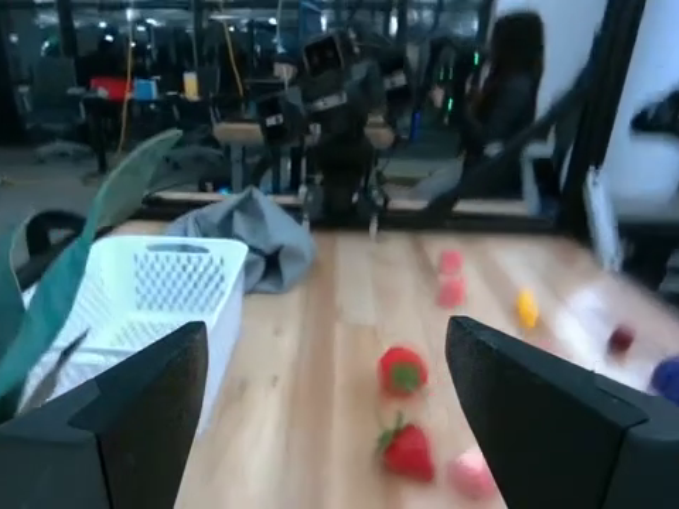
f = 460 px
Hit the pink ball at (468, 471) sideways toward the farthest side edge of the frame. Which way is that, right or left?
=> Left
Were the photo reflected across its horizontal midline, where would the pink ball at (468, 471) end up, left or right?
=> Right
